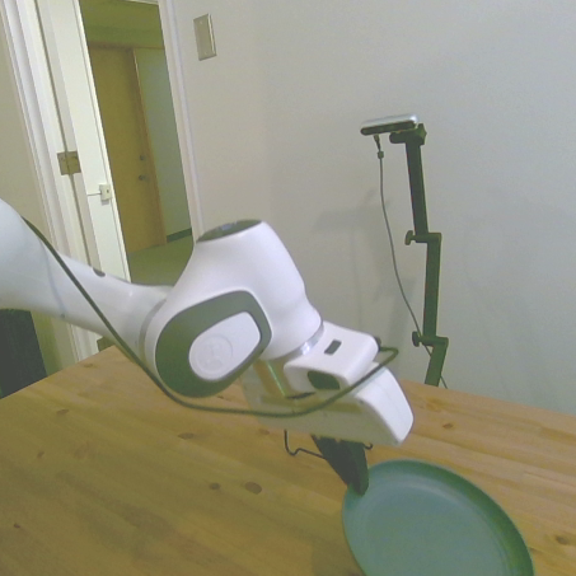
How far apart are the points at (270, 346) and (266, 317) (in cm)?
3.9
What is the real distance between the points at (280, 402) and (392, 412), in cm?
13.8
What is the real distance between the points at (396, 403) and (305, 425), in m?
0.121
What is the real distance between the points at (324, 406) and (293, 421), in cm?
6.5
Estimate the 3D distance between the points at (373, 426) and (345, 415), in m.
0.030
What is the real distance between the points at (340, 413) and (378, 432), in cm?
4.1
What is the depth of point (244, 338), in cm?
44.1
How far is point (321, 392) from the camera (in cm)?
48.9
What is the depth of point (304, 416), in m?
0.547
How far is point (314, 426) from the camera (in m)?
0.545
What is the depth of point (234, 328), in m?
0.436
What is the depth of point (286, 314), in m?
0.476
